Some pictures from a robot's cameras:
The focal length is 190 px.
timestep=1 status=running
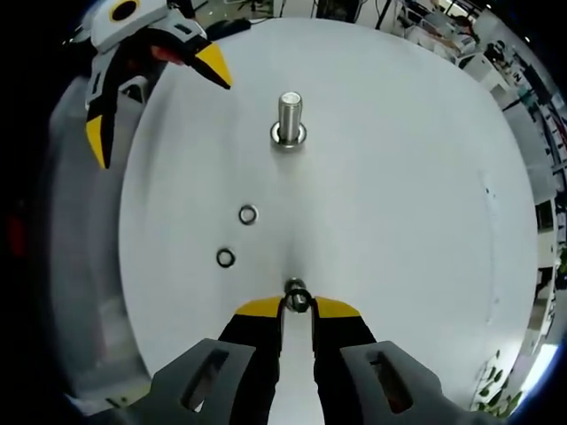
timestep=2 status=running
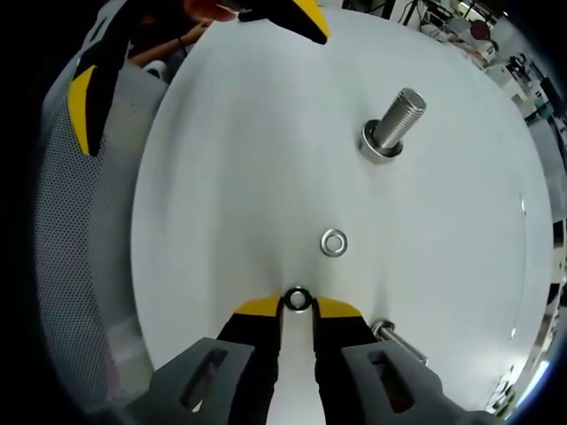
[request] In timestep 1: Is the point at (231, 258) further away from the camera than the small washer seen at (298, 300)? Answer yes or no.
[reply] yes
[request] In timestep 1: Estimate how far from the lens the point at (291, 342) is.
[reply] 155 mm
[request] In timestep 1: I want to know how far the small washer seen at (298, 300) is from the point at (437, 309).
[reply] 194 mm
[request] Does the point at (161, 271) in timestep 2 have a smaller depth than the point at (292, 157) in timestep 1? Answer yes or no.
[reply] yes
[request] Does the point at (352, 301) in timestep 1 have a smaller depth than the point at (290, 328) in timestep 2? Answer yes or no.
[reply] no
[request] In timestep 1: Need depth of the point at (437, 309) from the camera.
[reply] 162 mm
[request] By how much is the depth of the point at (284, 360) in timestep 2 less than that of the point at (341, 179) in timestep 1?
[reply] 71 mm
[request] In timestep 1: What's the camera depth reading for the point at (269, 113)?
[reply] 197 mm
